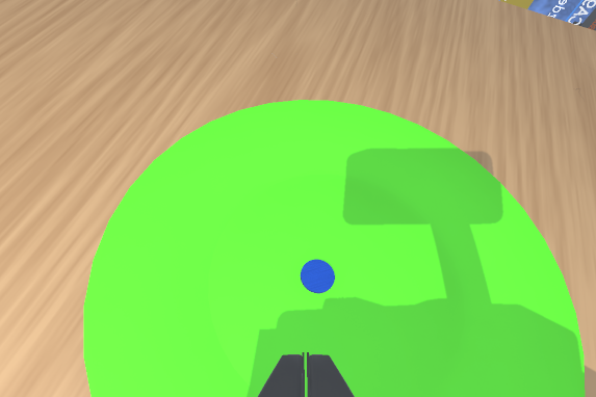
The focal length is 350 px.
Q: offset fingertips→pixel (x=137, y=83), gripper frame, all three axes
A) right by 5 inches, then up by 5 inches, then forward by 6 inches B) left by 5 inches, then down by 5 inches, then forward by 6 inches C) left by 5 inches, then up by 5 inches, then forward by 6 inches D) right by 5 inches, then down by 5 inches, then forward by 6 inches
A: C
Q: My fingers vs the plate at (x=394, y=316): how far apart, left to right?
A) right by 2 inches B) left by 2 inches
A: A
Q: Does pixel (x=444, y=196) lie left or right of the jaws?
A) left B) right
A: B
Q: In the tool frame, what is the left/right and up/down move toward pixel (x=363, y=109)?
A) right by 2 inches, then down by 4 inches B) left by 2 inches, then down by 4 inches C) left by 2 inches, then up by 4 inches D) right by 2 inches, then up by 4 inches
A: D
